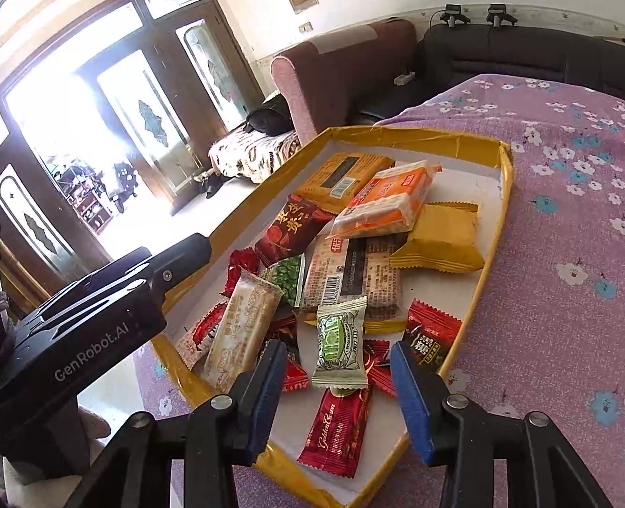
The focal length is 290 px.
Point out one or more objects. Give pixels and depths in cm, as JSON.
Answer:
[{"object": "red Golden Gum packet", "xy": [336, 428], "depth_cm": 13.8}, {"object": "green-and-white candy", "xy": [341, 344], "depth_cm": 15.3}]

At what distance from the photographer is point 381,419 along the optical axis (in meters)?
0.140

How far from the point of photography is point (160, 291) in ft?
0.394

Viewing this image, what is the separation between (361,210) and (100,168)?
3.849 metres

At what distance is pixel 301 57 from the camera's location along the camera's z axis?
105.8 cm

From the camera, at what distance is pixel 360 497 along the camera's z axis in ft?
0.283

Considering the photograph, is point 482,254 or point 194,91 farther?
point 194,91

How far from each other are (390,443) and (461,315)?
0.093m

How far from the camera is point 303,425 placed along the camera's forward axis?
6.04 inches

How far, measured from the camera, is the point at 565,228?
175mm

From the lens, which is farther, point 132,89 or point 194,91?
point 194,91

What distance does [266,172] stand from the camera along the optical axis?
192.5 centimetres

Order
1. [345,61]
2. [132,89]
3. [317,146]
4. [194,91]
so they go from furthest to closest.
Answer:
[194,91]
[132,89]
[345,61]
[317,146]

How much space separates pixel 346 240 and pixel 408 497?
18.5 cm

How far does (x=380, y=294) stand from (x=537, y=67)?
4.848ft

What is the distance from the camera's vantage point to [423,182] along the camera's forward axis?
0.223 meters

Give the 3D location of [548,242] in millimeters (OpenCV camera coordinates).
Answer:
(189, -13, 174)

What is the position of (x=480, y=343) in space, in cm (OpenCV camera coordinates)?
(10.4, 5.5, 15.1)
